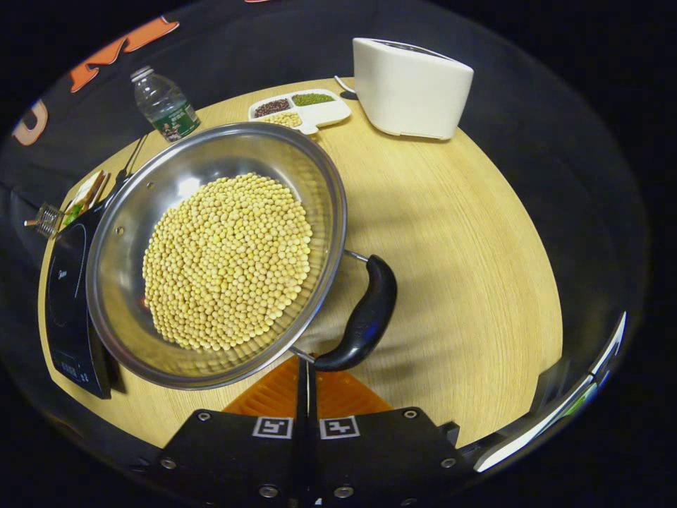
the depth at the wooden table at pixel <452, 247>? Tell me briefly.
The camera sees the wooden table at pixel <452, 247> at a depth of 19.7 cm.
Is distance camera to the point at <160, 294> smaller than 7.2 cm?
no
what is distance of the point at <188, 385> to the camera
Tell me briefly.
The z-distance from the camera to the point at <188, 385> is 9.0 cm.
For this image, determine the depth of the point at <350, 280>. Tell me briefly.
Measured from the camera, the point at <350, 280> is 18.5 cm away.
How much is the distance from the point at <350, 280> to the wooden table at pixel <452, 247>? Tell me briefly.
Between the point at <350, 280> and the wooden table at pixel <452, 247>, the distance is 10.5 cm.
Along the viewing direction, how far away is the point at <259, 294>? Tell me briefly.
The range from the camera to the point at <259, 294> is 16.5 cm.
